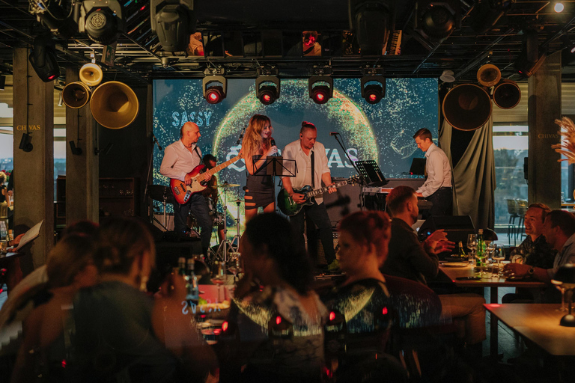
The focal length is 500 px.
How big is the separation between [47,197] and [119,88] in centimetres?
196

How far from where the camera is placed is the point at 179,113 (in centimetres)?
1055

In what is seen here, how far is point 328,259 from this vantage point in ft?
23.5

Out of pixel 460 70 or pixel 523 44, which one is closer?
pixel 523 44

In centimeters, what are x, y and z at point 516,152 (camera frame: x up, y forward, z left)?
(94, 1196, -549)

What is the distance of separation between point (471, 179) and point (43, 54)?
26.9 ft

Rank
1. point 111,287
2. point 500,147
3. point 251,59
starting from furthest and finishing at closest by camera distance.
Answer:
point 500,147
point 251,59
point 111,287

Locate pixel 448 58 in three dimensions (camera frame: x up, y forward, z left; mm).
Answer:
(2401, 9031, -2901)

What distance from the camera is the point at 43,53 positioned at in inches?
249

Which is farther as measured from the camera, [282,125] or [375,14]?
[282,125]

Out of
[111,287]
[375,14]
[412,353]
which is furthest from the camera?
[375,14]

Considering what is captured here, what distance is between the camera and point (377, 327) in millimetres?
2115

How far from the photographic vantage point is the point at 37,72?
6.42m

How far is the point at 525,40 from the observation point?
22.6ft

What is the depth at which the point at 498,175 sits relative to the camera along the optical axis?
12.1m

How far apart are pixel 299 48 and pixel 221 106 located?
312 centimetres

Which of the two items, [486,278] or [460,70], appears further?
[460,70]

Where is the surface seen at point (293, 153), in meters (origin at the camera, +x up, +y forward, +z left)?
(0.56, 7.38, -0.08)

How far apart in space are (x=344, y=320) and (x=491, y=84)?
694 centimetres

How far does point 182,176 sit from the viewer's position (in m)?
7.72

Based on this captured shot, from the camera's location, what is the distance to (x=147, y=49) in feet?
25.0

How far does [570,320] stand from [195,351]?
1.75 meters

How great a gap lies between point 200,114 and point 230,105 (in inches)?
26.0
